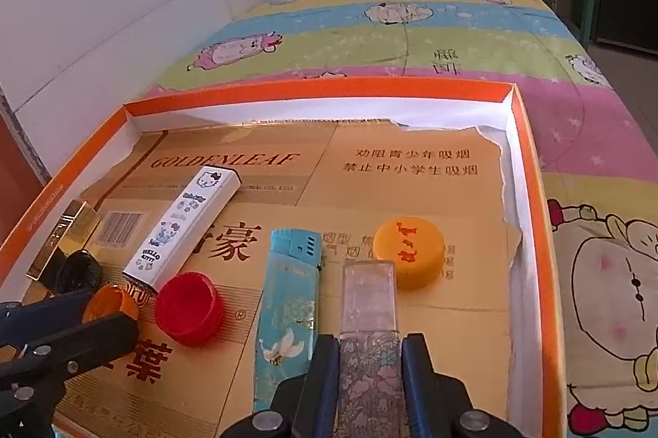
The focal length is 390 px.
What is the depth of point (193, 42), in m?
0.476
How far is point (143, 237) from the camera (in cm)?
19.2
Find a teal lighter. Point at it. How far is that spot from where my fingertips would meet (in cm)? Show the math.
Where the fingertips would meet: pixel (376, 352), depth ≈ 12.9 cm
Teal lighter: pixel (288, 310), depth ≈ 14.2 cm
Ahead = object depth − fingertip depth = 14.2 − 12.9 = 1.3 cm
Right of the fingertips ≈ -3.3 cm
Down from the fingertips ≈ -1.2 cm
Total distance = √(ahead² + right² + down²) = √(1.3² + (-3.3)² + (-1.2)²) = 3.7 cm
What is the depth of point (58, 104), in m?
0.273
